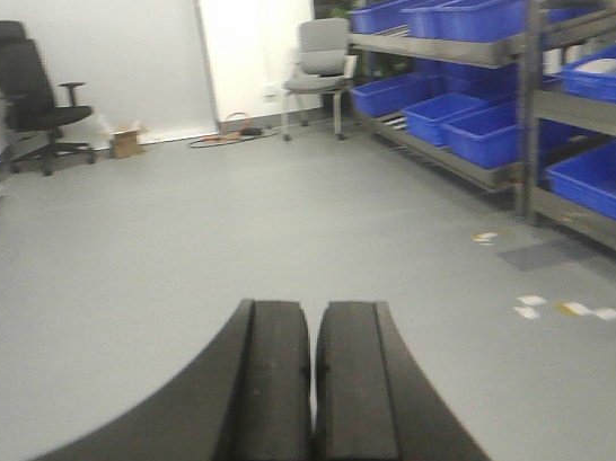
Relative to the camera, the spot at (x=513, y=277) sits at a depth of one hundred ninety-seven centimetres.
Relative to the camera, the spot at (x=397, y=301) sits at a depth of one hundred ninety-one centimetres.
Relative to the camera, the spot at (x=493, y=179) sits at a depth of two hundred forty-four centimetres.
Relative to the camera, the spot at (x=35, y=278) sits at a depth of two hundred forty-four centimetres.
Relative to the camera, the spot at (x=157, y=401) sits at a depth of eight centimetres.
Relative to the camera, the spot at (x=98, y=203) sits at a depth of three hundred thirty-six centimetres.
The spot at (x=535, y=183) lies at roughly two hundred twenty-eight centimetres from the camera.
